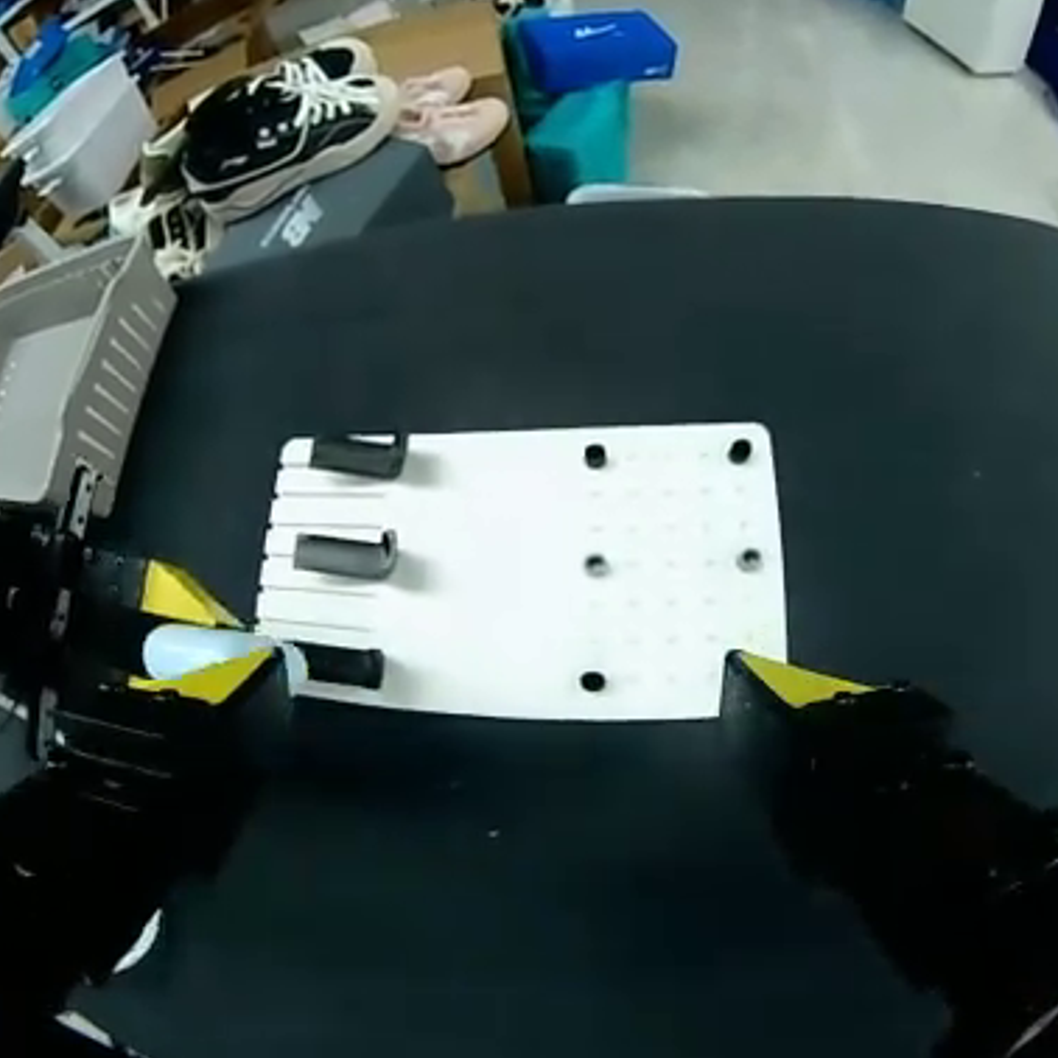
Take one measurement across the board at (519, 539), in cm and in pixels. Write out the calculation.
Actual span: about 15.8 cm
Endpoints: (516, 431), (524, 717)
Span in the image = sqrt((524 - 516)^2 + (717 - 431)^2) = 286 px
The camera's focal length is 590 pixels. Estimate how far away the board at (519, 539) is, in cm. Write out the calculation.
Distance = focal length * actual span / span in the image = 590 * 15.8 / 286 = 32.6 cm
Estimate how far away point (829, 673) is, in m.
0.257
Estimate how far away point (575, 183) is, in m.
1.154
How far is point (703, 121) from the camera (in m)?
1.491
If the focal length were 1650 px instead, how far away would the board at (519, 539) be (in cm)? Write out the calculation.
Distance = focal length * actual span / span in the image = 1650 * 15.8 / 286 = 91.2 cm
